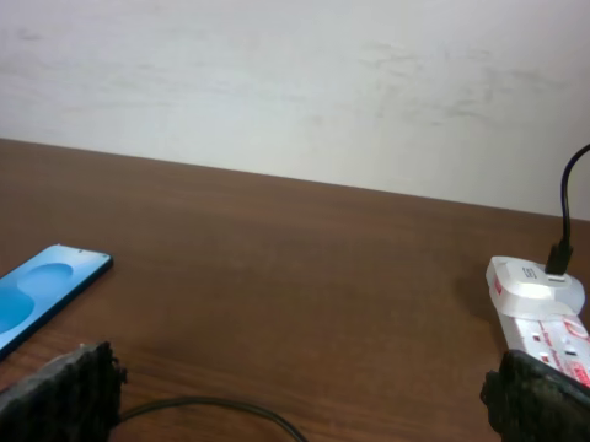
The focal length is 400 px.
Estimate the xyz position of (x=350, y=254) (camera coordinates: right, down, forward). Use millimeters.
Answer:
(65, 39, 457)

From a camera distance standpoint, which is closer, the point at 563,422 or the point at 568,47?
the point at 563,422

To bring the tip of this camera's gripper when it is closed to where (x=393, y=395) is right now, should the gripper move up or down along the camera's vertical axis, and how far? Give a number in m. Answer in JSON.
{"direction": "down", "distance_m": 0.095}

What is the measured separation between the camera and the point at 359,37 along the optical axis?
52.2 centimetres

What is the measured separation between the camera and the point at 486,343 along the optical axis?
344 millimetres

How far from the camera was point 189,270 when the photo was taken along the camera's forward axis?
0.41m

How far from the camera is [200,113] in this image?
0.62 metres

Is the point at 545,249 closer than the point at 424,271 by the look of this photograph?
No

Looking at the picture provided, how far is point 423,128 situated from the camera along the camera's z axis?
0.56 meters

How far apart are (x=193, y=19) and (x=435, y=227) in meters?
0.44

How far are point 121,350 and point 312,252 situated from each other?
22.1 cm

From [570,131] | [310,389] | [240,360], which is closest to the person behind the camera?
[310,389]

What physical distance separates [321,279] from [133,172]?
0.37 m

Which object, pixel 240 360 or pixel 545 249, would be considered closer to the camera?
pixel 240 360

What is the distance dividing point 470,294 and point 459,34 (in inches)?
12.80

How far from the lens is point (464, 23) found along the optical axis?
0.49m

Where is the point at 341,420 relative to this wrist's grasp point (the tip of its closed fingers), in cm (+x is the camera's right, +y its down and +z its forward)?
(2.9, 10.3, 17.8)

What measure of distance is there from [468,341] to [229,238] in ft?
0.90

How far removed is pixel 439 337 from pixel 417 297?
5.4cm

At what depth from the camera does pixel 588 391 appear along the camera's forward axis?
0.223 feet

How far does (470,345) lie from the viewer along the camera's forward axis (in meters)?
0.34

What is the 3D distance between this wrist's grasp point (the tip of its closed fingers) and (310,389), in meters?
0.22

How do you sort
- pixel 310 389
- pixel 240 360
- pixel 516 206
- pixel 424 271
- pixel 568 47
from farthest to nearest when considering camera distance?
pixel 516 206 → pixel 568 47 → pixel 424 271 → pixel 240 360 → pixel 310 389

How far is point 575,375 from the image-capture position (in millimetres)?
285

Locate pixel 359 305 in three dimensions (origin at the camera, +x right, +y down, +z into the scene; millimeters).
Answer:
(62, 81, 381)

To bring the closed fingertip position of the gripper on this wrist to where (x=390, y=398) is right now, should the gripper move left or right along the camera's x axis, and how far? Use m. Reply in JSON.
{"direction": "right", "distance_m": 0.067}

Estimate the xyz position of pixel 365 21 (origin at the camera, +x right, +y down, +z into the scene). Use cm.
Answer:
(9.2, -25.9, 51.1)
